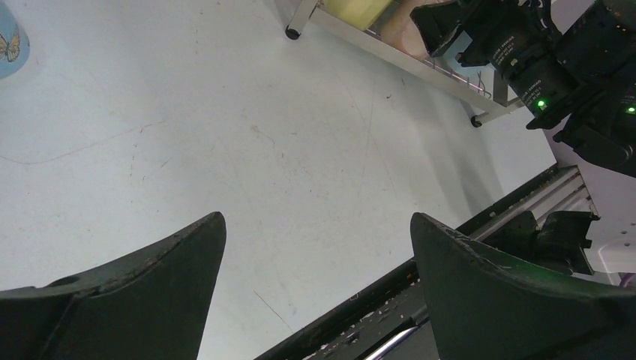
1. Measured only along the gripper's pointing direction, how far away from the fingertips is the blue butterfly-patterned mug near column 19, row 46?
Around 23.5 cm.
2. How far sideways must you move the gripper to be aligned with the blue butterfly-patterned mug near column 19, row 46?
30.6 cm to the left.
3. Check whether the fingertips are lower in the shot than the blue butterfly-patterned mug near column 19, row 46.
Yes.
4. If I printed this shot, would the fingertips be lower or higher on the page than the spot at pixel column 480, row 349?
Higher.
